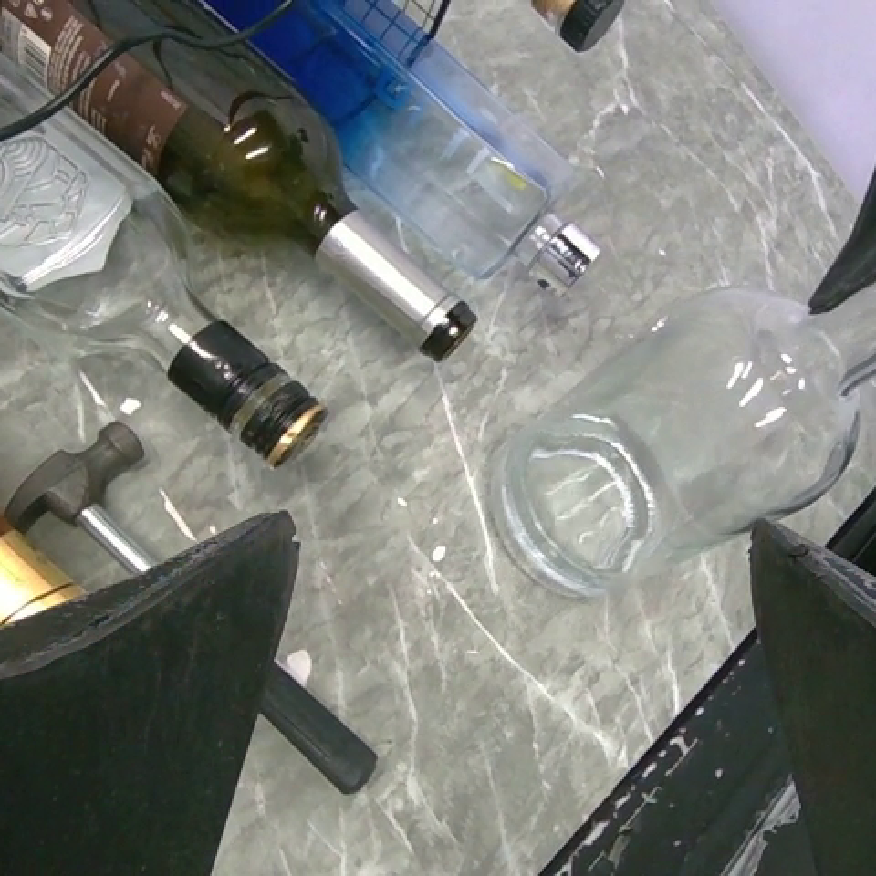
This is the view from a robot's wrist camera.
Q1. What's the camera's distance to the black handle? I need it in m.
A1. 0.296 m

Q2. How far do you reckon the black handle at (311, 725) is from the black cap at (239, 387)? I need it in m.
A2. 0.129 m

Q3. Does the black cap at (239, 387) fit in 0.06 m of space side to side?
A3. yes

